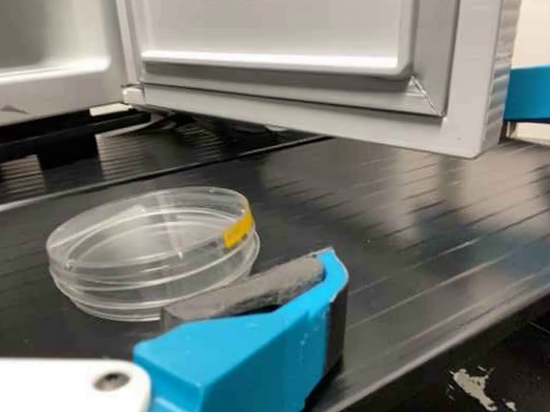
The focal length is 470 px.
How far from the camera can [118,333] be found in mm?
182

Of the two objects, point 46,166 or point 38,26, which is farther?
point 38,26

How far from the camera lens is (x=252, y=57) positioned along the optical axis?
0.316m

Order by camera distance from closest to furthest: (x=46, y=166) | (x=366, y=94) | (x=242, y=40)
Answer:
(x=366, y=94)
(x=242, y=40)
(x=46, y=166)

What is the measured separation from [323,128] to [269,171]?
0.072 m

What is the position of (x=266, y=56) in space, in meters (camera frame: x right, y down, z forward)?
(-0.006, -0.097, 0.309)

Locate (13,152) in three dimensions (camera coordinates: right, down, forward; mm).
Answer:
(-199, -40, 359)

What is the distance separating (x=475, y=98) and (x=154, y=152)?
11.09 inches

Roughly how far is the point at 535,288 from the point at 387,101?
11.6cm

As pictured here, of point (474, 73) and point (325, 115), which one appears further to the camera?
point (325, 115)

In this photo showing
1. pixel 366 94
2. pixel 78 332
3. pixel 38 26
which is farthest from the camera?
pixel 38 26

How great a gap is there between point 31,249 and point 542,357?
376 millimetres

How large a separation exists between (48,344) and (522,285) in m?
0.192

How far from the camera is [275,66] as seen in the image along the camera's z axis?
0.298m

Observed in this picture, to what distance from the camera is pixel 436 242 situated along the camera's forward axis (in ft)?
0.789

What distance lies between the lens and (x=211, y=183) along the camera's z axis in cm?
33.8

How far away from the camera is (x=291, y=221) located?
27.0 centimetres

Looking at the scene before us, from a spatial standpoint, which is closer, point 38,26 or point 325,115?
point 325,115

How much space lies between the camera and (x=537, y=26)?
0.857m

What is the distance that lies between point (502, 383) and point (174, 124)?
15.20 inches

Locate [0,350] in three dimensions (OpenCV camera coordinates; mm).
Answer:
(-103, 54, 175)

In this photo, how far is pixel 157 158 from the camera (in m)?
0.403

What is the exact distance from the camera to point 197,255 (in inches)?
7.44
